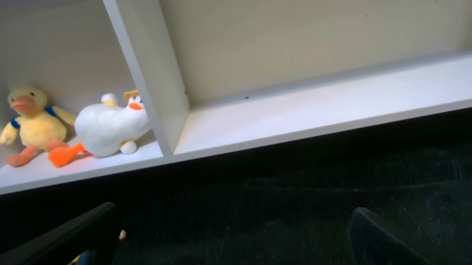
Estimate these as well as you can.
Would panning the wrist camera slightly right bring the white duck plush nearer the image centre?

no

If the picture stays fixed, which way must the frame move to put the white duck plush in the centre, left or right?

left

